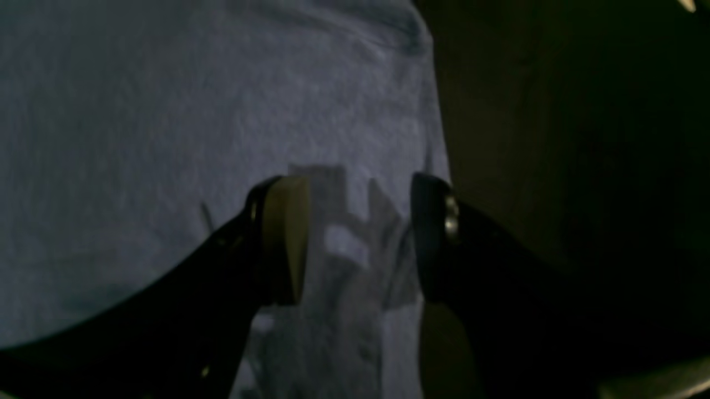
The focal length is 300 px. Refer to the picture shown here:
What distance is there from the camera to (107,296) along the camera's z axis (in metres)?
0.161

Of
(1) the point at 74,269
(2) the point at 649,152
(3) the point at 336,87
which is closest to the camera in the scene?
(1) the point at 74,269

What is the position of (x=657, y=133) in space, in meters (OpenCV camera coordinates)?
(0.328, -0.072, 0.326)

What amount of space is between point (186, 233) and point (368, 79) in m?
0.164

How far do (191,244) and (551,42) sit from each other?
0.366m

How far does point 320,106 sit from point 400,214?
9.6 centimetres

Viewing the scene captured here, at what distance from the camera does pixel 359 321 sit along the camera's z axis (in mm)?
199

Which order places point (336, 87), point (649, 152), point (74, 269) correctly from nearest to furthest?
1. point (74, 269)
2. point (336, 87)
3. point (649, 152)

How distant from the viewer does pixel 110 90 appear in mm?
178

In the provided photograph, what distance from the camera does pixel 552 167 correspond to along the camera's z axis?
277 mm

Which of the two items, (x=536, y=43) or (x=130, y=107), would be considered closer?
(x=130, y=107)

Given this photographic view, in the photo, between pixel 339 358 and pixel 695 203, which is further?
pixel 695 203

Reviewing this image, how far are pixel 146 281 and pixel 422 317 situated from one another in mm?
175

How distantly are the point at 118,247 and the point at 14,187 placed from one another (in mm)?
60

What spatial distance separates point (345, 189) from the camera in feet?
0.695

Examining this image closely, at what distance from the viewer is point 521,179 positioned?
0.264 metres

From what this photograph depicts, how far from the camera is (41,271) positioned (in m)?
0.154

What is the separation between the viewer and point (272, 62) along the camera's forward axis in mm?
211

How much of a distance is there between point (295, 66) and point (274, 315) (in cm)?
16.8

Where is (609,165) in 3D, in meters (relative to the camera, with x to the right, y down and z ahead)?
(0.251, -0.034, 0.298)

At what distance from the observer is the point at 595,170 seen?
293 millimetres

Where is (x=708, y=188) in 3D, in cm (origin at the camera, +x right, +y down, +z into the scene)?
(39.3, -1.3, 33.1)
